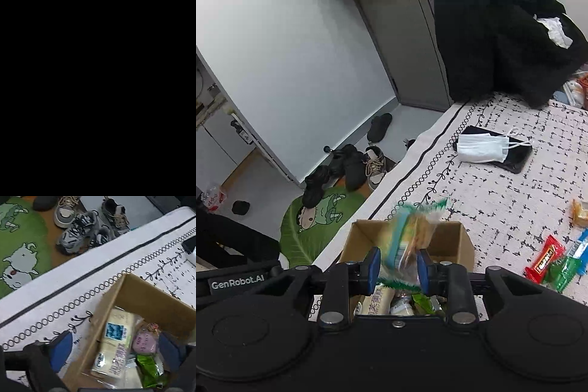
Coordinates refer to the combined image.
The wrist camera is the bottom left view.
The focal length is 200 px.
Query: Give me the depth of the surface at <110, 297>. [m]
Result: 0.256 m
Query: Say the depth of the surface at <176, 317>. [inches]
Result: 11.4 in
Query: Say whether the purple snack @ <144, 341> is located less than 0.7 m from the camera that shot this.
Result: yes
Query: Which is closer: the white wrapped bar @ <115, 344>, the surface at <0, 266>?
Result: the white wrapped bar @ <115, 344>
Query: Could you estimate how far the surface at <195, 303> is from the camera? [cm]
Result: 37.4 cm
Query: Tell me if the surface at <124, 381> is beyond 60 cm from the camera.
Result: no
